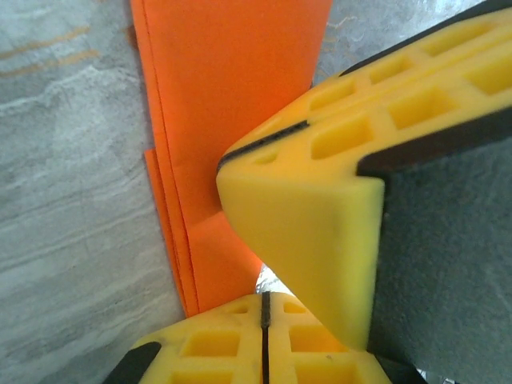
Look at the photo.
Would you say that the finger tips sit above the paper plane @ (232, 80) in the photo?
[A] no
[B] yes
A
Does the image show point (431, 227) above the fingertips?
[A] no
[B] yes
B
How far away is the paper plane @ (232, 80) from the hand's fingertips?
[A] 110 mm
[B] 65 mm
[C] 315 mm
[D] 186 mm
B
